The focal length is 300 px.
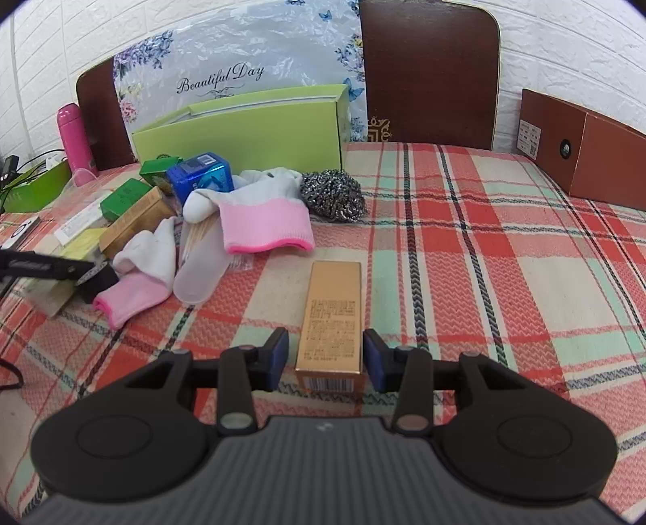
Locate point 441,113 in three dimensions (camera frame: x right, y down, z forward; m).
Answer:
(0.181, -0.230, 0.396)

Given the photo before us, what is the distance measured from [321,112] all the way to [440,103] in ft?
0.74

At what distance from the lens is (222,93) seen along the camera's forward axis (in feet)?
1.41

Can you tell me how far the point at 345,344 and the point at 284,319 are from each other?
6.9 centimetres

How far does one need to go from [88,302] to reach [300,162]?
0.856 ft

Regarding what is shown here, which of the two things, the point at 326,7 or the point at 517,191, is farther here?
the point at 326,7

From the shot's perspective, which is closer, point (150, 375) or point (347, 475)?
point (347, 475)

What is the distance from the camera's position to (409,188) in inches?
12.20

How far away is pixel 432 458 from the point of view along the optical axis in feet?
0.15

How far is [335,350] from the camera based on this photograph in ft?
0.41

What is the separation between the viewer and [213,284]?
0.680 feet

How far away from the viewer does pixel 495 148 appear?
1.342 feet

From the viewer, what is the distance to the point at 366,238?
24.9cm

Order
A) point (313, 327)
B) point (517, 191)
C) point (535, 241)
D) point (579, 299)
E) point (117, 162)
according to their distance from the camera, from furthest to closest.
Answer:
point (117, 162) → point (517, 191) → point (535, 241) → point (579, 299) → point (313, 327)

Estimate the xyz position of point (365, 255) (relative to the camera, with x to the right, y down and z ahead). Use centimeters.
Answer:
(3.2, -0.6, 23.2)

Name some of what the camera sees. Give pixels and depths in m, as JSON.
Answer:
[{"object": "light-green open box", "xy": [242, 133], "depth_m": 0.304}, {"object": "steel scourer", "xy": [333, 196], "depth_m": 0.254}, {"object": "gold carton", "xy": [333, 319], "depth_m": 0.139}]

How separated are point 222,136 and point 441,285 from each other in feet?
0.91

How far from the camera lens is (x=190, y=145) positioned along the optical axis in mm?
319
